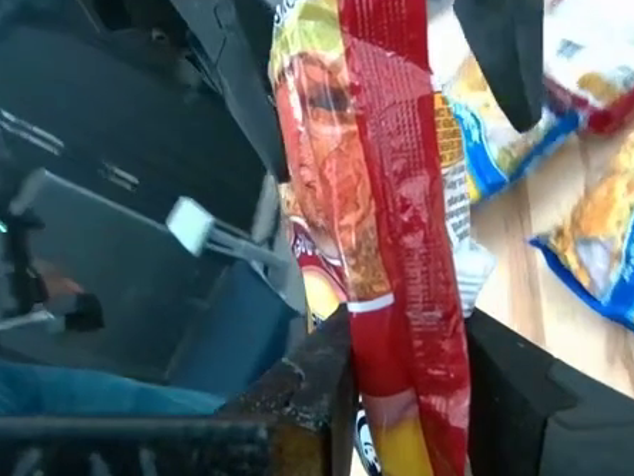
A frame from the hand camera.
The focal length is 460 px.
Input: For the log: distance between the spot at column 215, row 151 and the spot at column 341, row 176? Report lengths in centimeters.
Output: Straight line: 270.6 cm.
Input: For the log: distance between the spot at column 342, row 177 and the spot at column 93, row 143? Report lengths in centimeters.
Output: Straight line: 249.8 cm.
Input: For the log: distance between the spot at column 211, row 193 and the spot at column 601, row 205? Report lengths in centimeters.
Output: Straight line: 248.9 cm.
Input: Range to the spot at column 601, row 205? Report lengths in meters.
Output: Close to 0.250 m.
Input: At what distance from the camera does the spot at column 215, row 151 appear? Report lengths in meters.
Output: Looks like 2.679 m.
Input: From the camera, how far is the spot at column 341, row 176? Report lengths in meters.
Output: The depth is 0.078 m.
